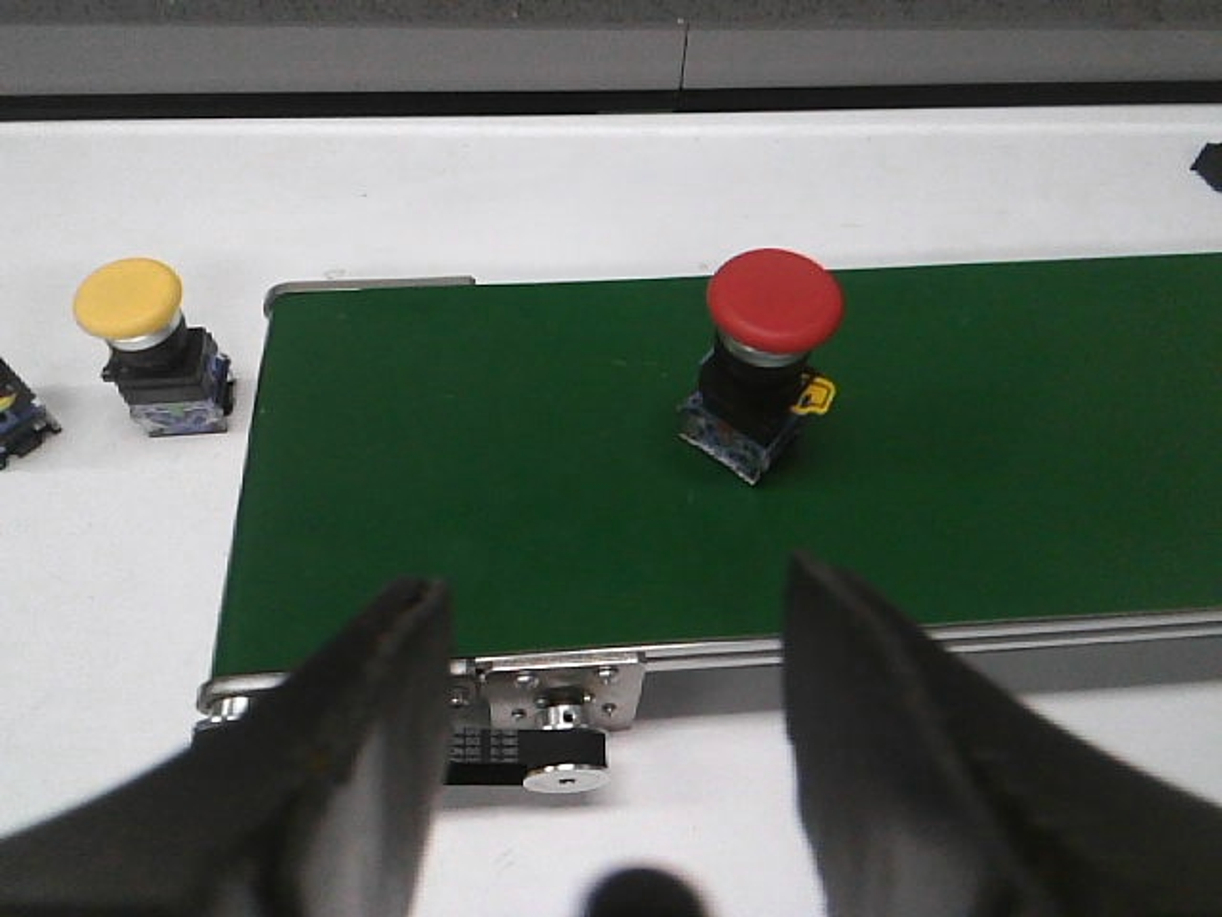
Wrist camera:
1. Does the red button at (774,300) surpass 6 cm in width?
nope
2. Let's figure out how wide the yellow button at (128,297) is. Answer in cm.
Maybe 3.7 cm.
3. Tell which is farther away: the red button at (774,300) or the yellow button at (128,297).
Probably the yellow button.
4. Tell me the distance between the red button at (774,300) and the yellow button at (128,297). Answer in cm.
Just about 24.1 cm.
